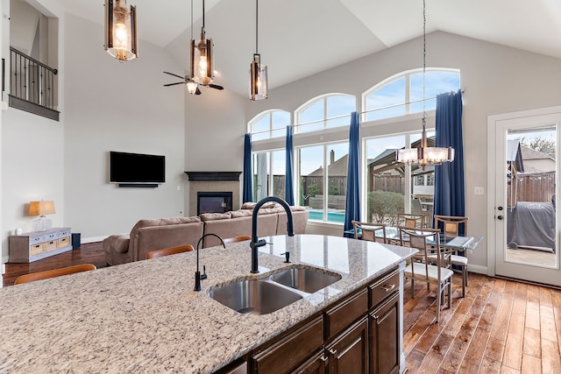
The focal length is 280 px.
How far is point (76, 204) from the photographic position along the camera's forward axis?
6.39 metres

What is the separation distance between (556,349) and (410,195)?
10.2 ft

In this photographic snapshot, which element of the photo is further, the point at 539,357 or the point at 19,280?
the point at 539,357

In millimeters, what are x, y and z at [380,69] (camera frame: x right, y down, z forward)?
(2029, -2375, 5566)

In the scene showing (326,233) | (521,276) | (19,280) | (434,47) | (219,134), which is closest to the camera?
(19,280)

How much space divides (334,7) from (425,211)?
12.8 feet

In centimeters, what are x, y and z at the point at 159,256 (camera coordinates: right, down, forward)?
(-92, 52, 208)

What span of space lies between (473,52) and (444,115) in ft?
3.44

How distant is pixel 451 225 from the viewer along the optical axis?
4062mm

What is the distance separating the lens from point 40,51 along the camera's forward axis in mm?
6074

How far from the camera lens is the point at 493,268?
167 inches

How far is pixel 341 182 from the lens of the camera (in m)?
6.48

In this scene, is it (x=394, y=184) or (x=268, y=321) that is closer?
(x=268, y=321)

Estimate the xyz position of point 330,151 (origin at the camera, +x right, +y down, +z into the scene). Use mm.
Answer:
(1197, -848, 6656)

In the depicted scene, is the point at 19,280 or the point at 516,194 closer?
the point at 19,280

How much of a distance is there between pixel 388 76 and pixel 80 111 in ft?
22.7

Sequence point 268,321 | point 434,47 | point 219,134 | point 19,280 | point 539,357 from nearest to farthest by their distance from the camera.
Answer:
1. point 268,321
2. point 19,280
3. point 539,357
4. point 434,47
5. point 219,134

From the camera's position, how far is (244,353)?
84 cm

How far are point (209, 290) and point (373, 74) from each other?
18.6 ft

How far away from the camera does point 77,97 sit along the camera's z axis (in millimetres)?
6422

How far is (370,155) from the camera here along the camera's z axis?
232 inches

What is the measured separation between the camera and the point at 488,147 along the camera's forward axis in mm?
4285

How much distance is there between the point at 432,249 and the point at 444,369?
5.32 feet
